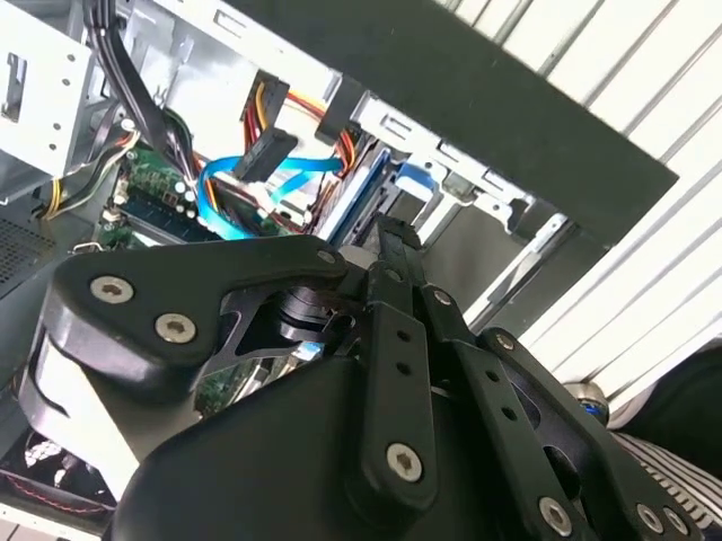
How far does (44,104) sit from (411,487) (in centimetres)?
20.5

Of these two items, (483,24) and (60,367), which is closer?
(60,367)

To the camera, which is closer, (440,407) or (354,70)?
(440,407)

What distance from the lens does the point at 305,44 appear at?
0.503 feet

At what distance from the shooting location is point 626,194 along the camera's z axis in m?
0.173

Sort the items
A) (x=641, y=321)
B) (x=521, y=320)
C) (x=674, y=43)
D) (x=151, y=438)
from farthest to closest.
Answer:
1. (x=641, y=321)
2. (x=674, y=43)
3. (x=521, y=320)
4. (x=151, y=438)

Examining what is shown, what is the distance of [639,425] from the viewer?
745 millimetres

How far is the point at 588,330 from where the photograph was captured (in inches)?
16.75

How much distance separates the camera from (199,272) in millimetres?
86

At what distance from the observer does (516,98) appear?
15.8 cm

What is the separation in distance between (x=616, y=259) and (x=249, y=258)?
379mm

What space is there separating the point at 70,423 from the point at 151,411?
1.7 cm

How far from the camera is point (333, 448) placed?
2.69 inches

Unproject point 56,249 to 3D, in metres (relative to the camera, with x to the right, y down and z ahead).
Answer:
(-0.237, -0.015, 0.348)

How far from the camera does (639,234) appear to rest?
1.219 feet

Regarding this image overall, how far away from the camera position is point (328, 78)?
0.536ft

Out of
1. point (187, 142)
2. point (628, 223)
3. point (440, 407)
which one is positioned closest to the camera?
point (440, 407)

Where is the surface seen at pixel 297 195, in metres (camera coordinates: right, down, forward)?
(-0.050, -0.059, 0.363)

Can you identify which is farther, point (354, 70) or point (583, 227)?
point (583, 227)

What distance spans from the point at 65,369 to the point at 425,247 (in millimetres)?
331

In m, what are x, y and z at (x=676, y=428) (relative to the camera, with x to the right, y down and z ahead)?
(0.500, 0.253, 0.697)

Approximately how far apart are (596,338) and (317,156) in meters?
0.315

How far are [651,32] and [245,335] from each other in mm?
343
